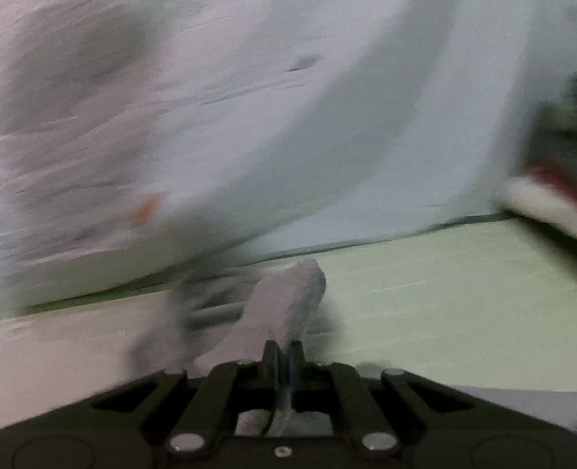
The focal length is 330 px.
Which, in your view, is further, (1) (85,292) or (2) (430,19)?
(1) (85,292)

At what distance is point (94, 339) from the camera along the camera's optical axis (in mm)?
422

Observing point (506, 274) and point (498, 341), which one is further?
point (506, 274)

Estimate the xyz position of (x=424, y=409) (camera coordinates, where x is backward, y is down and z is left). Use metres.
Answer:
(-0.061, 0.038, -0.031)

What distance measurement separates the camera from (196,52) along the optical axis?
14.50 inches

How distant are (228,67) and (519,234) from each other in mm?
506

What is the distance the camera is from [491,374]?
251 mm

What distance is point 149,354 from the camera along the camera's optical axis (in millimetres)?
325

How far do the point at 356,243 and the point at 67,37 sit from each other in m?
0.565

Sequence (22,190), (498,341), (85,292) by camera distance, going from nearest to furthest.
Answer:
(498,341) → (22,190) → (85,292)

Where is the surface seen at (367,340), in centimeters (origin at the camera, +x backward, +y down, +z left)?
(-33.4, 11.3, -8.6)

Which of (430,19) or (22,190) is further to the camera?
(22,190)

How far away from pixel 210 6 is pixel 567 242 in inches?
25.00

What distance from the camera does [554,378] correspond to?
0.716 ft

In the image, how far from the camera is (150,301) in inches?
19.14

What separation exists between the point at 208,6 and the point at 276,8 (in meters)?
0.089

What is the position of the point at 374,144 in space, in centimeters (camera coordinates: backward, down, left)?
(-44.1, -12.9, -12.1)

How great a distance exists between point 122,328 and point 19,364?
0.231 meters

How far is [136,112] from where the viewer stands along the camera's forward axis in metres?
0.394

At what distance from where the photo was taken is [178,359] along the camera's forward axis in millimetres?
321

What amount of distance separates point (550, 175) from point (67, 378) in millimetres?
779

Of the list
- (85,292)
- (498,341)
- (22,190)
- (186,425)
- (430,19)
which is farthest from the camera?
(85,292)

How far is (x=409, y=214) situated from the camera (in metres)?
0.492
